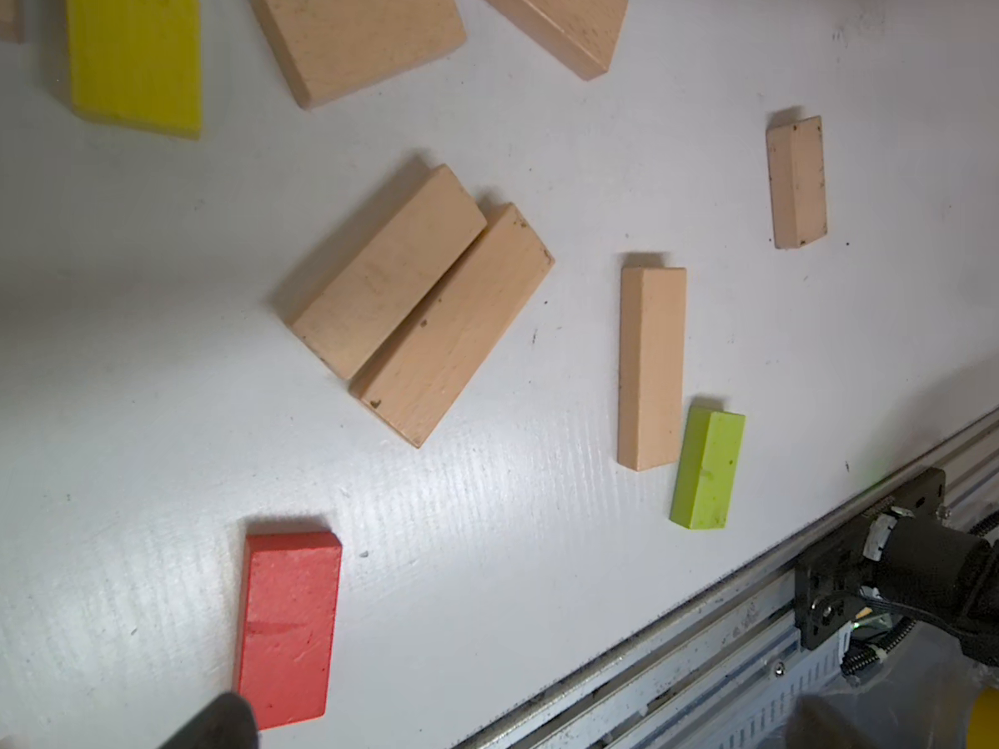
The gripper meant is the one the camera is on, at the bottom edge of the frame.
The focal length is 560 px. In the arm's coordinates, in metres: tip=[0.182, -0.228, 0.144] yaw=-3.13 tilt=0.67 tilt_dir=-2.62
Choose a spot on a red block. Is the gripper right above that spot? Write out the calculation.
Red block: pixel (293, 564)
Where the gripper would land: (317, 510)
Error right in the image ≈ -0.011 m
Error up in the image ≈ -0.012 m
Image right, in the arm's axes = (cos(yaw), sin(yaw)) = (cos(-3.13), sin(-3.13)) = (-1.000, -0.012)
Image up, in the arm's axes = (-sin(yaw), cos(yaw)) = (0.012, -1.000)
Move = error right · image right + error up · image up = -0.011 · (-1.000, -0.012) + (-0.012) · (0.012, -1.000) = (0.011, 0.012) m
New position = tip + move = (0.182, -0.228) + (0.011, 0.012) = (0.193, -0.216) m
Length of the move = √(0.011² + 0.012²) = 0.016 m
Lined up (within 0.02 m)? 0.016 < 0.02, so yes
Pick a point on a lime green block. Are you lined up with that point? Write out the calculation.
Lime green block: pixel (710, 449)
Where the gripper would land: (317, 510)
Error right in the image ≈ 0.193 m
Error up in the image ≈ -0.001 m
Image right, in the arm's axes = (cos(yaw), sin(yaw)) = (cos(-3.13), sin(-3.13)) = (-1.000, -0.012)
Image up, in the arm's axes = (-sin(yaw), cos(yaw)) = (0.012, -1.000)
Move = error right · image right + error up · image up = 0.193 · (-1.000, -0.012) + (-0.001) · (0.012, -1.000) = (-0.193, -0.001) m
New position = tip + move = (0.182, -0.228) + (-0.193, -0.001) = (-0.011, -0.229) m
Length of the move = √((-0.193)² + (-0.001)²) = 0.193 m
Lined up (within 0.02 m)? 0.193 ≥ 0.02, so no
